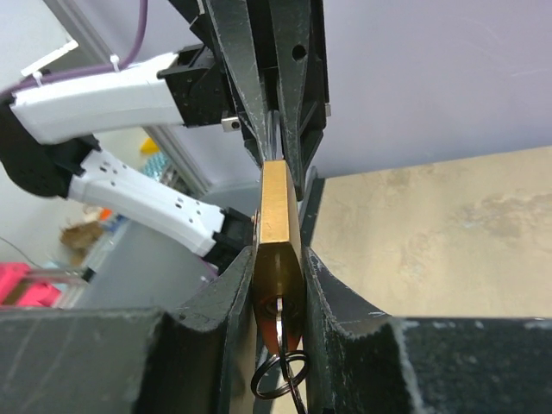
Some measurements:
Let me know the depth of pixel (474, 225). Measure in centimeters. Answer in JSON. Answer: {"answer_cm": 50.2}
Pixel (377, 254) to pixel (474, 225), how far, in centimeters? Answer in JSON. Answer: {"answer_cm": 14.9}
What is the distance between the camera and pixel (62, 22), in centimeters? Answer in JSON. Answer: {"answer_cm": 59.2}
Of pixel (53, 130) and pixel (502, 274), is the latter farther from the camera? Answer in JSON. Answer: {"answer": true}
